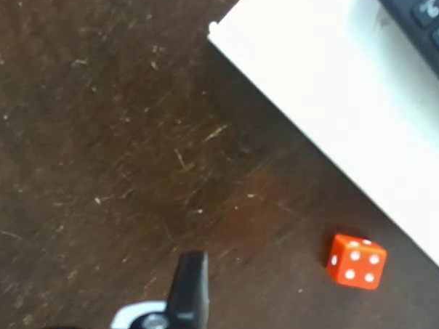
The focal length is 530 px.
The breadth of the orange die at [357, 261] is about 2.0 centimeters.
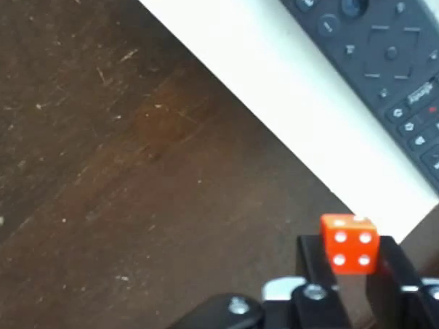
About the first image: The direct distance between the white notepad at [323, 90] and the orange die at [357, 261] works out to 6.1 centimeters.
